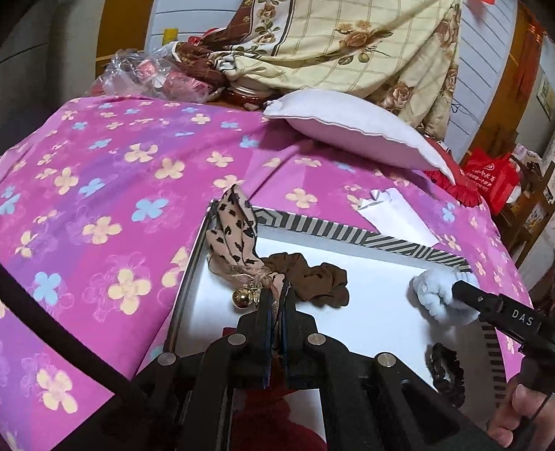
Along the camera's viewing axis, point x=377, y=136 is 34.0 centimeters out.
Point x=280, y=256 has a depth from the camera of 17.7 centimeters.
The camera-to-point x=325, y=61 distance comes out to 64.4 centimeters.
